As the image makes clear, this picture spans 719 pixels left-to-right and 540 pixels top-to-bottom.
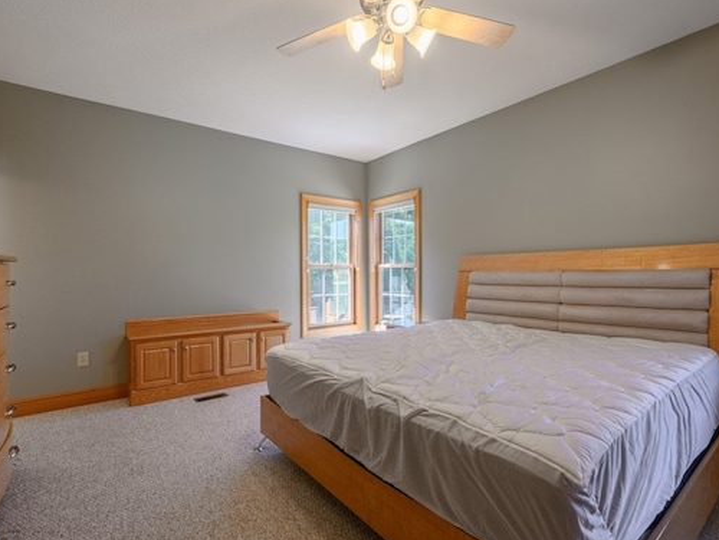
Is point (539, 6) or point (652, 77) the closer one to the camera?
point (539, 6)

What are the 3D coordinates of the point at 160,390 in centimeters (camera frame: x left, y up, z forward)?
(180, -110, 337)

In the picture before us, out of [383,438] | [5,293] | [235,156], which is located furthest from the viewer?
[235,156]

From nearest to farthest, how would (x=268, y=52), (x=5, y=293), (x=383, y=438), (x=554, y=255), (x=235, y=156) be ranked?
1. (x=383, y=438)
2. (x=5, y=293)
3. (x=268, y=52)
4. (x=554, y=255)
5. (x=235, y=156)

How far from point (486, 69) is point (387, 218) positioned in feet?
8.00

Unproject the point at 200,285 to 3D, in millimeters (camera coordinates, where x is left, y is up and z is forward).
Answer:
(1683, -170, 3950)

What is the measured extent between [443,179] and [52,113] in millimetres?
3720

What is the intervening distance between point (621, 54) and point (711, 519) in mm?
2902

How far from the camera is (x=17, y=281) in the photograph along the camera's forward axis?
3072mm

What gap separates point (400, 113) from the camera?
366cm

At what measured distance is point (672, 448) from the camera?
1386 mm

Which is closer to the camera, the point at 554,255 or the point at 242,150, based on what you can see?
the point at 554,255

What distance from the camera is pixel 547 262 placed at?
3.19 metres

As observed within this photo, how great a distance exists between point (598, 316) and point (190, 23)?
134 inches

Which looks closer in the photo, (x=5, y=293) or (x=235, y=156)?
(x=5, y=293)

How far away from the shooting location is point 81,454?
2.41 metres

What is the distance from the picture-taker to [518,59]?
274 cm

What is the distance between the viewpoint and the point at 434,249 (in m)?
4.31

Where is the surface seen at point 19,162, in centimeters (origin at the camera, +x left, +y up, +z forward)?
(279, 88, 308)

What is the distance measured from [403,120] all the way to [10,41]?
3.07 metres

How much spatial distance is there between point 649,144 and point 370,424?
2803 mm

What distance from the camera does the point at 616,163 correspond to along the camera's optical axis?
2869 mm

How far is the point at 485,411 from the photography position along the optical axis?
129 centimetres
